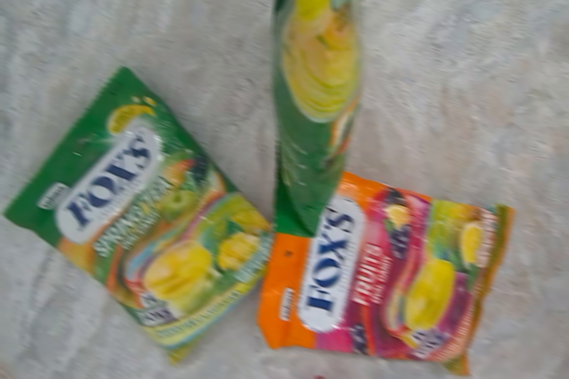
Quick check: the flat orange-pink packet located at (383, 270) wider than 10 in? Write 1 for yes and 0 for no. 0
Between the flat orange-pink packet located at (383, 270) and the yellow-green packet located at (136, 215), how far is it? 6.8 in
